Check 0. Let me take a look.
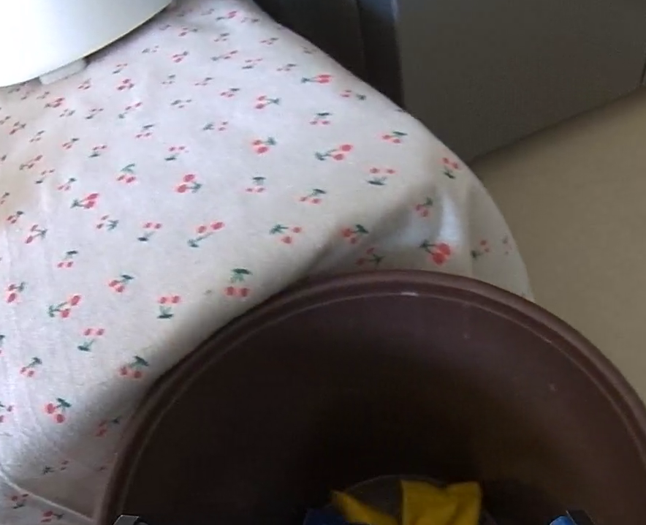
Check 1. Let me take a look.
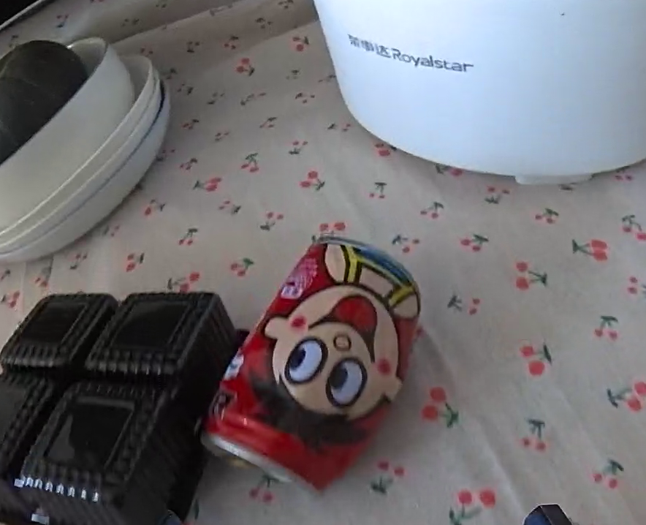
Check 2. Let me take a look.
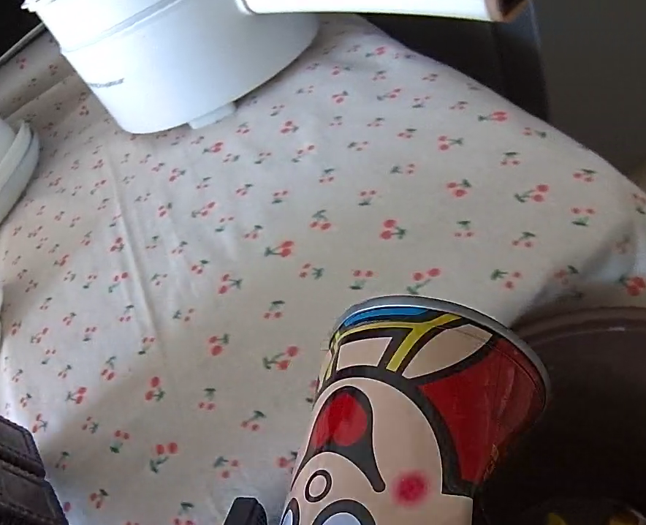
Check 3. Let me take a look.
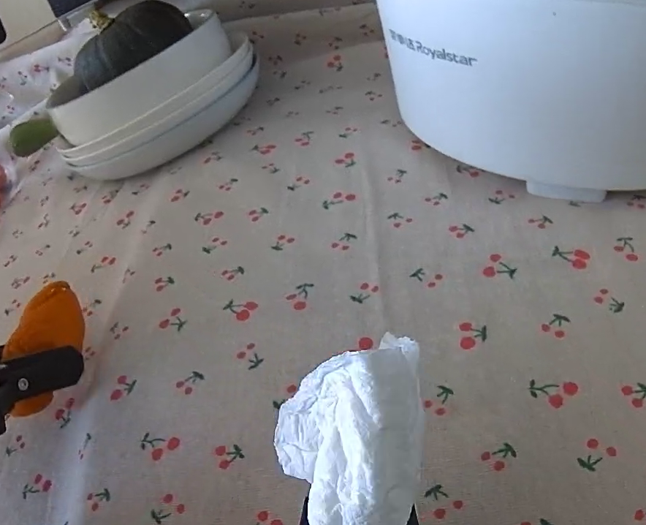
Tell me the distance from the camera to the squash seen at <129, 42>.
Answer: ~35.2 cm.
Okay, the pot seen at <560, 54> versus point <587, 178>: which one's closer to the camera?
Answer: The pot seen at <560, 54>.
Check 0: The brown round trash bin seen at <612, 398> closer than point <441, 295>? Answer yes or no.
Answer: Yes.
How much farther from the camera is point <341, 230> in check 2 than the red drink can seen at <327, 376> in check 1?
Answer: 13.1 cm.
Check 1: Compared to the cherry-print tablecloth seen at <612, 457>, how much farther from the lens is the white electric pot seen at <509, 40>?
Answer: ~3.1 cm.
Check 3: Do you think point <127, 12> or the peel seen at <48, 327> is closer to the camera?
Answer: The peel seen at <48, 327>.
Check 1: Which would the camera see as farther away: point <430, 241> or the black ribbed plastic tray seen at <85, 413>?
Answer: Point <430, 241>.
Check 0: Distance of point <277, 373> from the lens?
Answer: ~26.4 cm.
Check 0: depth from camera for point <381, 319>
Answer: ~25.8 cm.
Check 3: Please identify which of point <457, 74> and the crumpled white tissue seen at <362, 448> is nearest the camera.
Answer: The crumpled white tissue seen at <362, 448>.
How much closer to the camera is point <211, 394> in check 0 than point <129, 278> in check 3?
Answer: 4.6 cm.
